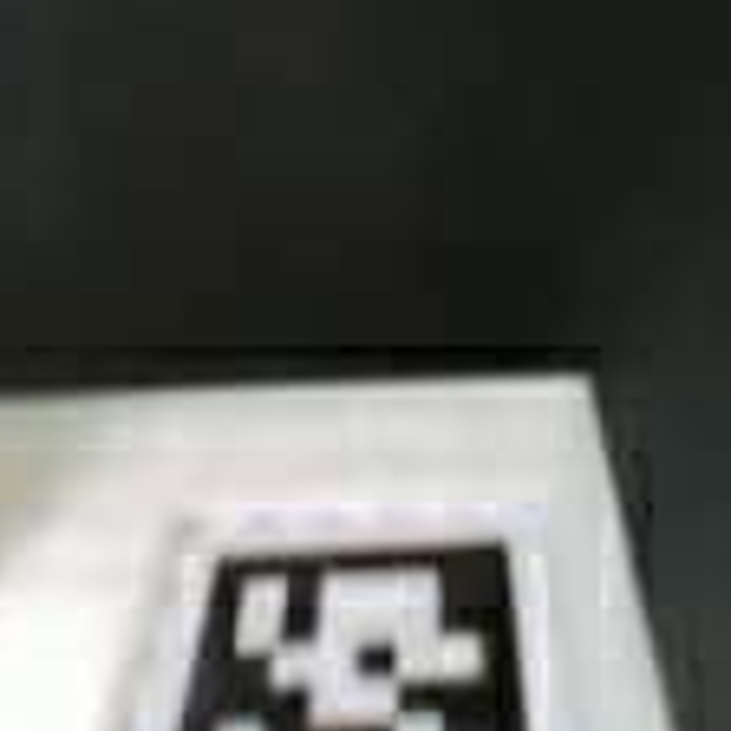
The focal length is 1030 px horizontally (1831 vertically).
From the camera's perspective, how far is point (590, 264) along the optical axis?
0.339 ft

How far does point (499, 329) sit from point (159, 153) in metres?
0.04

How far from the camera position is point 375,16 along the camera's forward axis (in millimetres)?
99

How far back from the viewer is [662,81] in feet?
0.33

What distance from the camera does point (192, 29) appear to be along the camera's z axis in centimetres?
9.9

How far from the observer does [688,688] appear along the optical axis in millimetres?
112

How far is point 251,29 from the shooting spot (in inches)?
3.90

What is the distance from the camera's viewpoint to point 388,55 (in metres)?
0.10

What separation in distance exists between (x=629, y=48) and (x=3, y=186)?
61mm

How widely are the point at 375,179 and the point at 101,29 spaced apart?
2.7 centimetres

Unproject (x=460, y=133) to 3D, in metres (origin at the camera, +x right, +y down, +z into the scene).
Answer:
(0.009, -0.013, 0.101)

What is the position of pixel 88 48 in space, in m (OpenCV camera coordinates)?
(-0.026, -0.017, 0.099)

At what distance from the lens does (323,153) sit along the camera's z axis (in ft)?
0.33

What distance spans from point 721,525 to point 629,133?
2.7 cm

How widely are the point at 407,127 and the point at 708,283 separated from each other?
0.107 feet

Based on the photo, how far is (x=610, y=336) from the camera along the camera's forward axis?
0.344 feet

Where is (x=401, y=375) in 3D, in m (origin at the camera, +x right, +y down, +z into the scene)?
(0.004, 0.001, 0.105)
